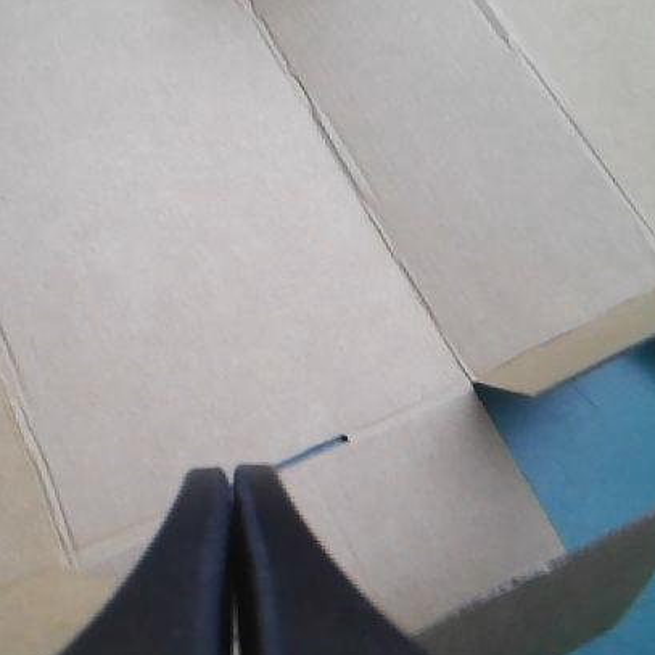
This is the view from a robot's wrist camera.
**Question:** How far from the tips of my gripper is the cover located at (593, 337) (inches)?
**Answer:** 9.8 inches.

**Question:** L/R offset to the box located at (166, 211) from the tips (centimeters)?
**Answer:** Left by 2.5 centimeters.

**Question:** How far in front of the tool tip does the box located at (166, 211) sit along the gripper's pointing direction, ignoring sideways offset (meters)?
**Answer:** 0.250 meters.

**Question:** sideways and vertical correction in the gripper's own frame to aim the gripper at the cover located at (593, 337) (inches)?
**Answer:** Right by 5.8 inches, down by 2.0 inches.

